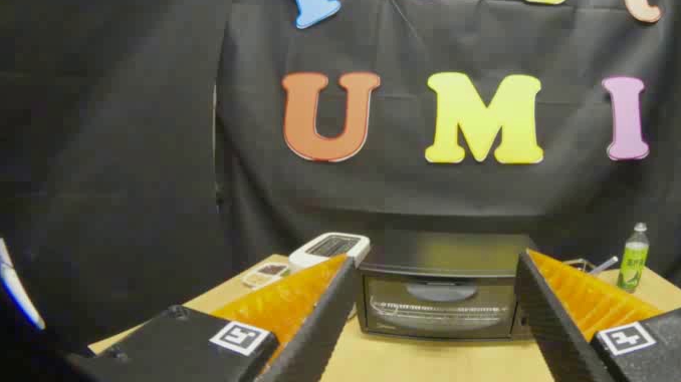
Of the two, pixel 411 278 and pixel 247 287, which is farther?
pixel 247 287

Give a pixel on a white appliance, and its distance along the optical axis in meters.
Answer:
(329, 249), 0.707 meters

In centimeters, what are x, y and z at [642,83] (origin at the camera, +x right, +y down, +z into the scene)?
(93.8, -35.5, 62.9)

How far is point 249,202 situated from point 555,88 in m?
1.08

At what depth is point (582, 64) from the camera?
2.360 ft

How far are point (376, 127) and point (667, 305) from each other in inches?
37.97

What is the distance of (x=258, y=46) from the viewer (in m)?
0.97

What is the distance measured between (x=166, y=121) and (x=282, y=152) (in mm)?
397

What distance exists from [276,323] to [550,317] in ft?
0.31

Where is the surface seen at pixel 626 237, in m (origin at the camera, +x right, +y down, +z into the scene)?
(0.866, 0.232, 0.723)

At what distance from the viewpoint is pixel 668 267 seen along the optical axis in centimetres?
66.8

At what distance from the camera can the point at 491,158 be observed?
2.758ft

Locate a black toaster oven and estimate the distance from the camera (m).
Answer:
(441,286), 0.480 m

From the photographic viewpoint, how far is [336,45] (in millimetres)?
941

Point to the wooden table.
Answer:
(443, 376)

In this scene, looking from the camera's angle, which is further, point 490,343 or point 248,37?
point 248,37

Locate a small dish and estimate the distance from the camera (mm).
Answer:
(264, 276), 798 mm

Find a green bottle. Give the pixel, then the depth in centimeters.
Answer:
[633,257], 49.1 centimeters

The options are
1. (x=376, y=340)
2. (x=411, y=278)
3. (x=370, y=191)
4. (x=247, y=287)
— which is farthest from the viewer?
(x=370, y=191)

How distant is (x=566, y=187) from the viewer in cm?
76.6

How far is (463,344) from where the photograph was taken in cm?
51.7

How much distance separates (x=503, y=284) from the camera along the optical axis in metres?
0.44
